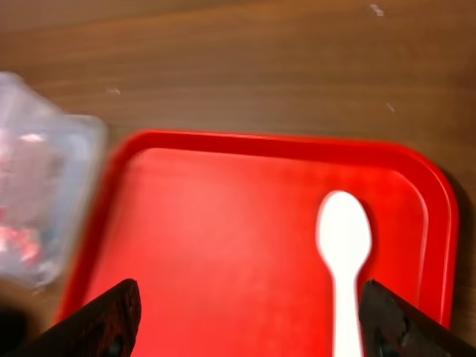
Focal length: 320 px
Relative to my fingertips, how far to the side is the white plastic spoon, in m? 0.063 right
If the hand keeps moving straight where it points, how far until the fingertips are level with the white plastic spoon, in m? 0.108
